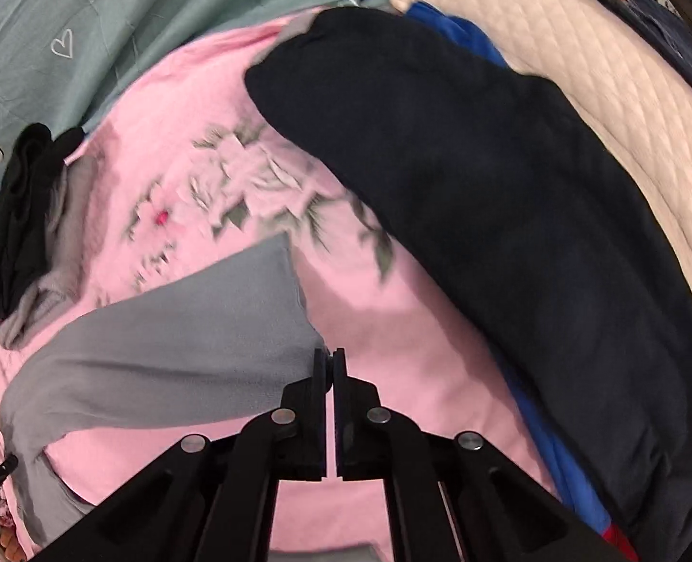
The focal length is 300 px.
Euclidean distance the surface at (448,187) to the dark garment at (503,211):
37mm
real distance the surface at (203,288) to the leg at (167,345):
47mm
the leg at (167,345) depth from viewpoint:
171mm
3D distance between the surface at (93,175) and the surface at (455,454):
420mm
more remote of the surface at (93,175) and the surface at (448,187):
the surface at (93,175)
